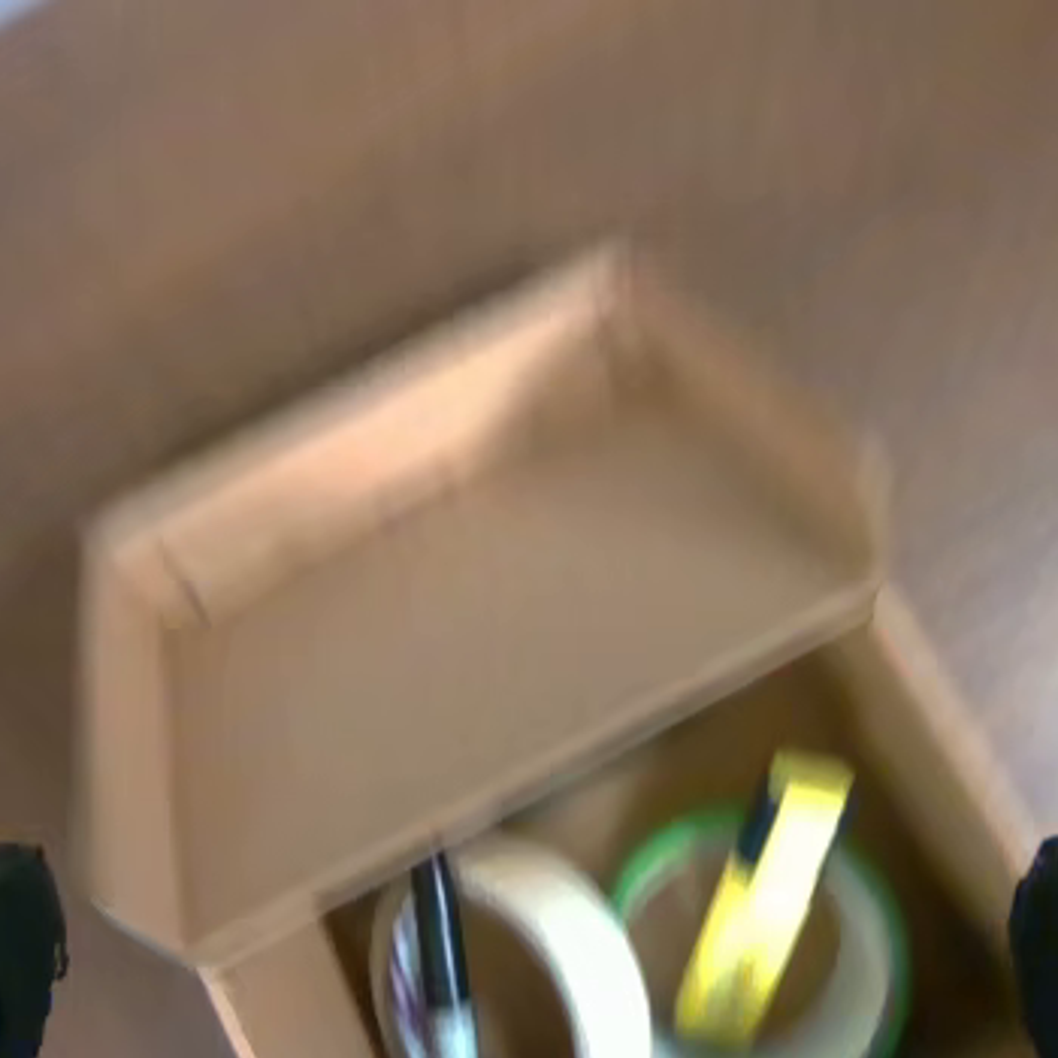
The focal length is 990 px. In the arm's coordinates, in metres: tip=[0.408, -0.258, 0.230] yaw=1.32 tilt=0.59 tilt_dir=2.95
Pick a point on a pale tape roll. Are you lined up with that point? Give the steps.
Pale tape roll: pixel (521, 881)
Where the gripper would land: (576, 740)
Offset right in the image ≈ -0.014 m
Offset up in the image ≈ -0.035 m
Image right, in the arm's axes = (cos(yaw), sin(yaw)) = (cos(1.32), sin(1.32)) = (0.248, 0.969)
Image up, in the arm's axes = (-sin(yaw), cos(yaw)) = (-0.969, 0.248)
Move = offset right * image right + offset up * image up = -0.014 * (0.248, 0.969) + (-0.035) * (-0.969, 0.248) = (0.030, -0.022) m
Goal = tip + move = (0.408, -0.258) + (0.030, -0.022) = (0.438, -0.280) m
Distance to move = sqrt(0.030^2 + (-0.022)^2) = 0.037 m
Lined up (within 0.02 m)? 0.037 >= 0.02, so no
